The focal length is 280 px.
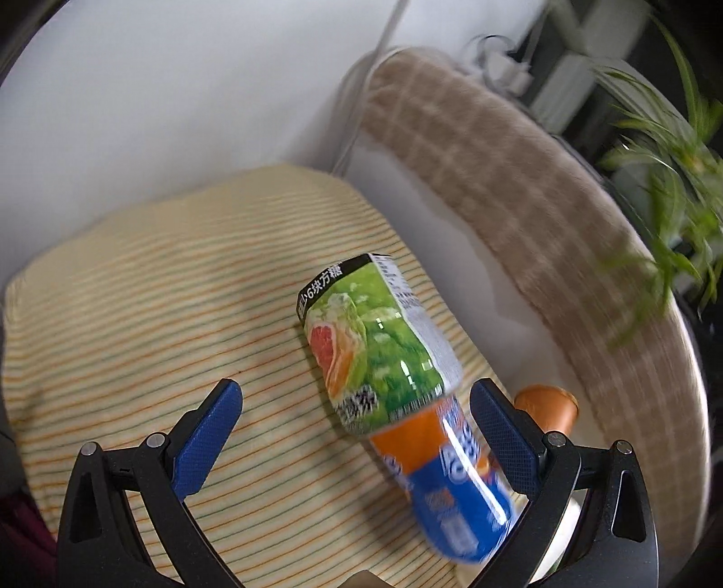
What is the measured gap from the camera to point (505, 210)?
0.788 feet

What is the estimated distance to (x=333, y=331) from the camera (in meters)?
0.163

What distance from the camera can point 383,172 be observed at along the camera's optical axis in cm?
35.4

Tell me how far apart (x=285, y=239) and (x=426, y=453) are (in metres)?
0.224

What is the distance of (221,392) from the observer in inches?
3.59

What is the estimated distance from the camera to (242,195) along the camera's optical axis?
10.98 inches

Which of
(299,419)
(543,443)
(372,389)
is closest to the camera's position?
(543,443)

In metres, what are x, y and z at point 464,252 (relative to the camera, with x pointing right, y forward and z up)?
(0.125, 0.301, 0.056)

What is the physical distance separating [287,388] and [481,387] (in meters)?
0.141

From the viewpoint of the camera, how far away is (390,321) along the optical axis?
152mm

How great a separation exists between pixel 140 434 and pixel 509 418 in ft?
0.706

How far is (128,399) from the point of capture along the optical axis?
0.141 metres

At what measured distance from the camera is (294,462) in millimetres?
165

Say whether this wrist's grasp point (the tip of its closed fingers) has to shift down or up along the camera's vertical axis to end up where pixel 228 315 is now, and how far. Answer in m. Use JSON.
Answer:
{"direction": "up", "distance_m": 0.025}

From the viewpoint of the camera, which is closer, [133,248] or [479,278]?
[133,248]

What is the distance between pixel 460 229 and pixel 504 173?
0.086 metres

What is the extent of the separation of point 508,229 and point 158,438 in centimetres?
30.5

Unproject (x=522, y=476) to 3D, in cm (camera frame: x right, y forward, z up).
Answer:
(4.9, 5.9, -5.2)

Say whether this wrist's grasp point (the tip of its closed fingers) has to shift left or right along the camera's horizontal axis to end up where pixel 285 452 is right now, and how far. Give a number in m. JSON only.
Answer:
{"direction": "left", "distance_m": 0.050}

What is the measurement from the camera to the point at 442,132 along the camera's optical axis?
260mm

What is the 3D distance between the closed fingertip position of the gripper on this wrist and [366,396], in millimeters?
18

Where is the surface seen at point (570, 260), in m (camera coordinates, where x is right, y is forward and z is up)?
(0.198, 0.200, 0.037)

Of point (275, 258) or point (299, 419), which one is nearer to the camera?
point (299, 419)

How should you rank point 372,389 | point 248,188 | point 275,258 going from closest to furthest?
point 372,389, point 275,258, point 248,188

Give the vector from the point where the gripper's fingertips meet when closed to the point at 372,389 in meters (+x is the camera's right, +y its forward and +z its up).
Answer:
(0.007, 0.010, -0.009)

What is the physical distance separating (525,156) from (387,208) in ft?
0.687

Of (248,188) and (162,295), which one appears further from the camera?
(248,188)
